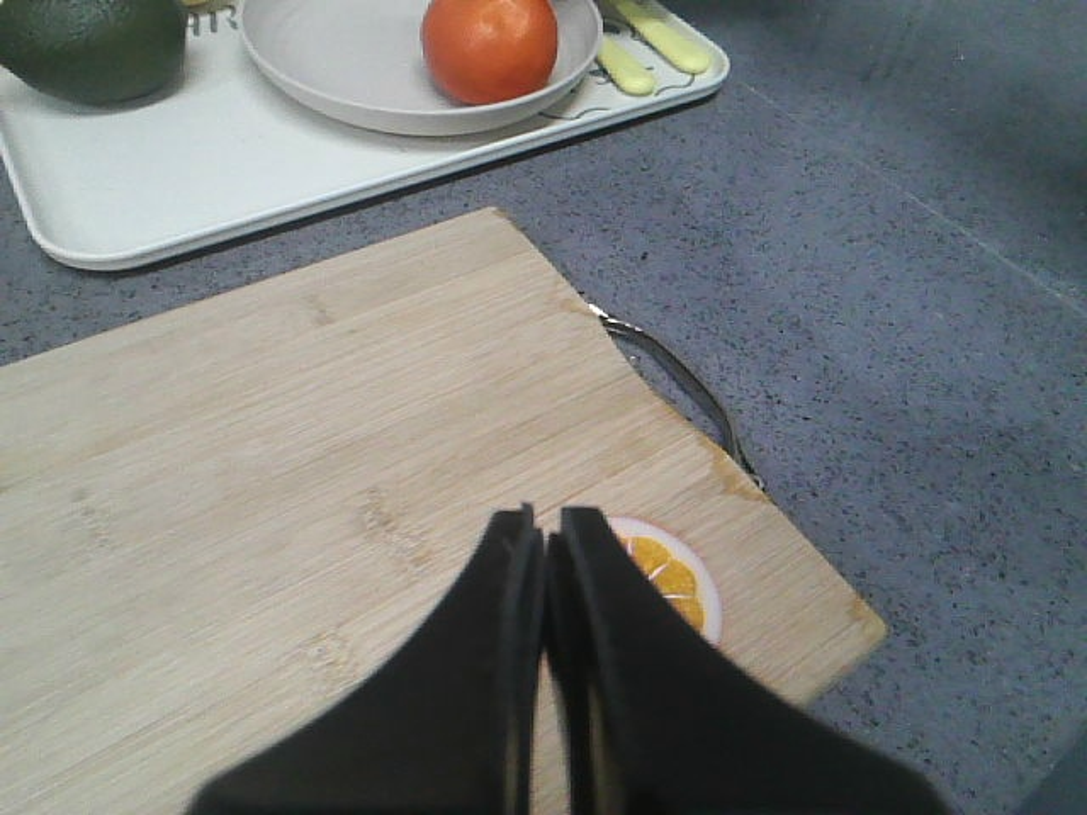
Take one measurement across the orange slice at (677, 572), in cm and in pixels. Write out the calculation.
Real size ≈ 4.3 cm
Edges: (629, 518), (721, 622)
Apparent size = √((721 − 629)² + (622 − 518)²) = 139 px
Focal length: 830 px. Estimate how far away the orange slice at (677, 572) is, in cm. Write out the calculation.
Depth = focal length × real size ÷ apparent size = 830 × 4.3 ÷ 139 = 25.7 cm
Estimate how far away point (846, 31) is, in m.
0.56
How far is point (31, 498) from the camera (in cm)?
26.5
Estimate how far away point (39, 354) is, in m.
0.32
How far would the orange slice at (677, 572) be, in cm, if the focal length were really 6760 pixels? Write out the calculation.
Depth = focal length × real size ÷ apparent size = 6760 × 4.3 ÷ 139 = 209.1 cm
